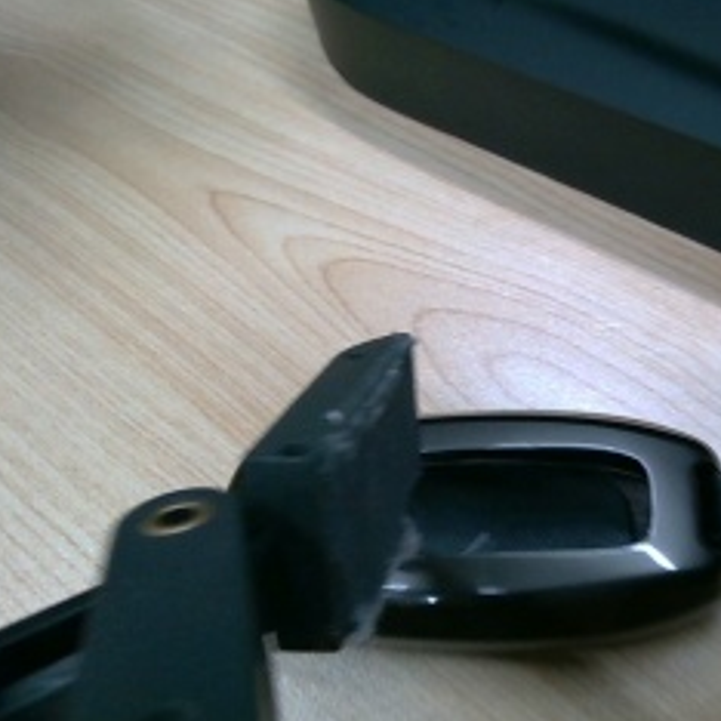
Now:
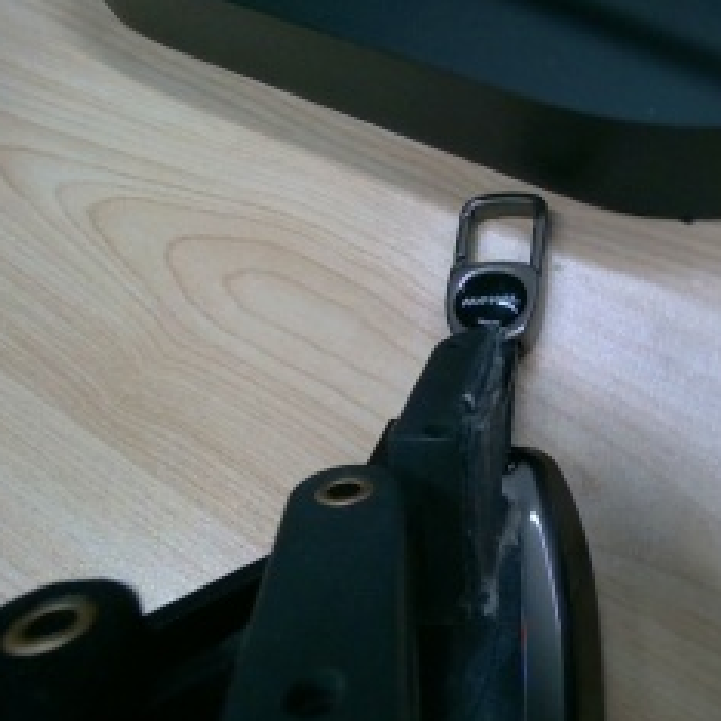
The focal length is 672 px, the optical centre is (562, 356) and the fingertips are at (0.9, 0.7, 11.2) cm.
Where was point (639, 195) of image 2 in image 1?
out of view
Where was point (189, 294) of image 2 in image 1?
[442, 371]
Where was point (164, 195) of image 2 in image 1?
[407, 262]
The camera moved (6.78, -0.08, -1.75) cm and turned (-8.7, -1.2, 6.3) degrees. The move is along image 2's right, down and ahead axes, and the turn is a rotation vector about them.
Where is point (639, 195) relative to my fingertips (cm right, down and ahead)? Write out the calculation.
Same point in image 1: out of view, so can't triangulate
Depth by eye ≈ 15.4 cm
Right of the camera = (x − centre x) × depth / focal length = (639 − 562) × 15.4 / 672 = 1.8 cm
Down from the camera = (y − centre y) × depth / focal length = (195 − 356) × 15.4 / 672 = -3.7 cm
Offset = (right, down, depth) − fingertips = (1.8, -3.7, 15.4) − (0.9, 0.7, 11.2) = (0.9, -4.4, 4.2) cm
Is that point where the fingertips would close? no
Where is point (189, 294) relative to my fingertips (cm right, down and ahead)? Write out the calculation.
Same point in image 1: (442, 371)
Lens distortion: small
With the camera's turn undone = (442, 371) rotated by (8.7, 1.2, -6.3) degrees = (452, 281)
Disparity in x = 452 − 189 = 263 px
Pixels from centre = 452 − 562 = -110 px
Depth = (focal length × move right − pixels from centre × move ahead) / disparity = (672 × 6.78 − (-110) × (-1.75)) / 263 = (4556.16 − 192.5) / 263 = 4363.66 / 263 = 16.6 cm
Right of the camera = (x − centre x) × depth / focal length = (189 − 562) × 16.6 / 672 = -9.2 cm
Down from the camera = (y − centre y) × depth / focal length = (294 − 356) × 16.6 / 672 = -1.5 cm
Offset = (right, down, depth) − fingertips = (-9.2, -1.5, 16.6) − (0.9, 0.7, 11.2) = (-10.1, -2.2, 5.4) cm
Is that point where the fingertips would close? no
